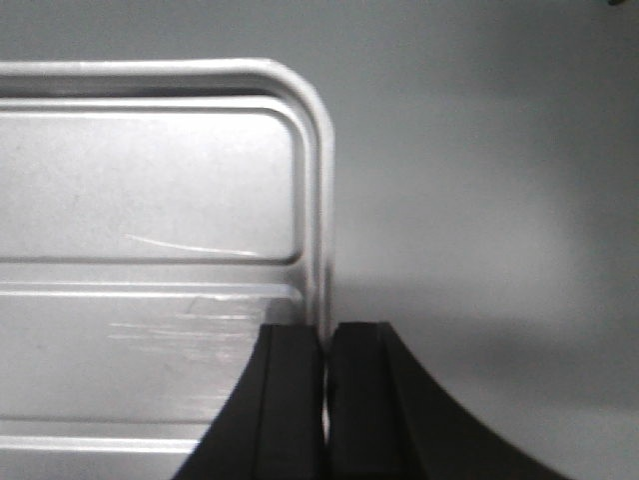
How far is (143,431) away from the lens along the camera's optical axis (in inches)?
5.59

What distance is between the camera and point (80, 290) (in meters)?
0.13

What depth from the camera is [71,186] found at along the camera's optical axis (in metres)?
0.12

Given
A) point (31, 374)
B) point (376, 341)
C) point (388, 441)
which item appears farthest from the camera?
point (31, 374)

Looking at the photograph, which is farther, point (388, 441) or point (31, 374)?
point (31, 374)

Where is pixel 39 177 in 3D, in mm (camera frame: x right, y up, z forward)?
(-70, 11, 124)

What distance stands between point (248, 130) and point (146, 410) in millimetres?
84

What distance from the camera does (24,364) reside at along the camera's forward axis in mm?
137

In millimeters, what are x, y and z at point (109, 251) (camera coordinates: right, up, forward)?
(-53, -7, 126)

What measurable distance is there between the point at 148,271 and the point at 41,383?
0.05 metres

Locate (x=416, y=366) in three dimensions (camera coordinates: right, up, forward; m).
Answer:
(0.018, -0.027, 0.092)

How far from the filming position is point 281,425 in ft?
0.26

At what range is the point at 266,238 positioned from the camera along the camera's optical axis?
0.12m

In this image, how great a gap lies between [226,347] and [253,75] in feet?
0.23

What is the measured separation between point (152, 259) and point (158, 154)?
1.04 inches

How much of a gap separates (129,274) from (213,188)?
31 millimetres

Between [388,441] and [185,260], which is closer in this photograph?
[388,441]

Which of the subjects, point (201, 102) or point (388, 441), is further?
point (201, 102)

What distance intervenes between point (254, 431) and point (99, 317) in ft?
0.23

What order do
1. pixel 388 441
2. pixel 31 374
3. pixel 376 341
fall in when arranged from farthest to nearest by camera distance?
pixel 31 374 > pixel 376 341 > pixel 388 441

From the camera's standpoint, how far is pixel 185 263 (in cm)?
12.6

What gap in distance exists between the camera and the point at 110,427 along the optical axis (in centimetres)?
14.0

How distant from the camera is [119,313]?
128 millimetres
